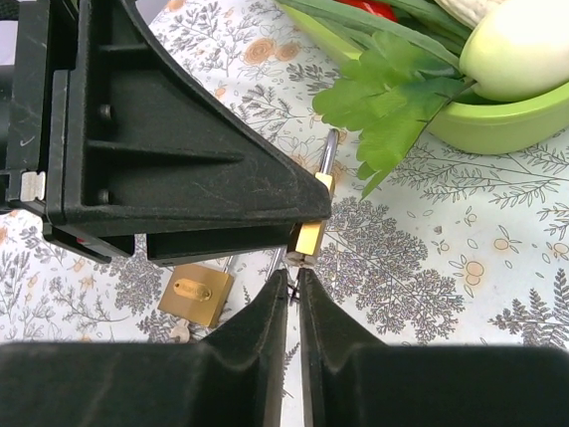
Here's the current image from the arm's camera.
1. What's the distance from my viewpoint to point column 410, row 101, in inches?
It's roughly 8.2 in from the lens.
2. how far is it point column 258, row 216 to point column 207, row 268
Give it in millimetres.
They're about 208 mm apart.
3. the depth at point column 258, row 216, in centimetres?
I'd estimate 13.1 cm.
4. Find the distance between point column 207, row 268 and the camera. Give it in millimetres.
Roughly 327 mm.
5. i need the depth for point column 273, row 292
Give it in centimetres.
I'd estimate 11.4 cm.
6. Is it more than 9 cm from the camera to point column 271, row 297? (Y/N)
Y
